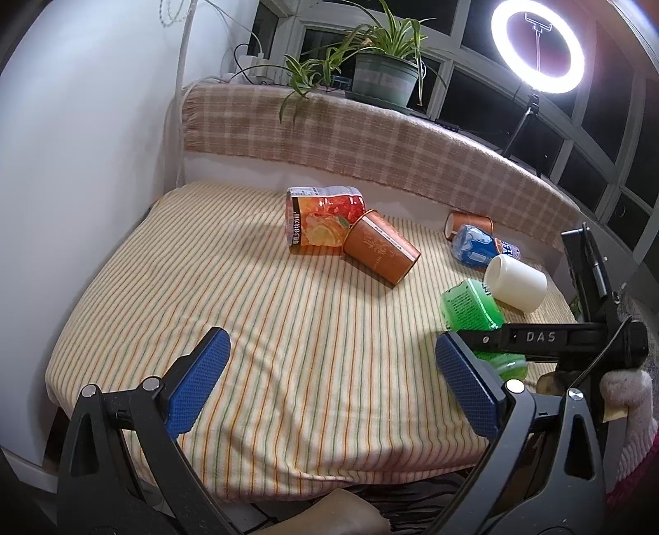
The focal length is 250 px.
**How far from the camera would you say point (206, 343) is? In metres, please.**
0.090m.

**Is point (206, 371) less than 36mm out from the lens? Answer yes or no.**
no

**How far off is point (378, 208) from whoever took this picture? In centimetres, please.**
Roughly 46.6cm from the viewpoint.

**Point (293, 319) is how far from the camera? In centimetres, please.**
It's 25.0cm away.

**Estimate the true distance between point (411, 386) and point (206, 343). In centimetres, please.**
About 19.6cm.

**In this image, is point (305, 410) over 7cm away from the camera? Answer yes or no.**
yes

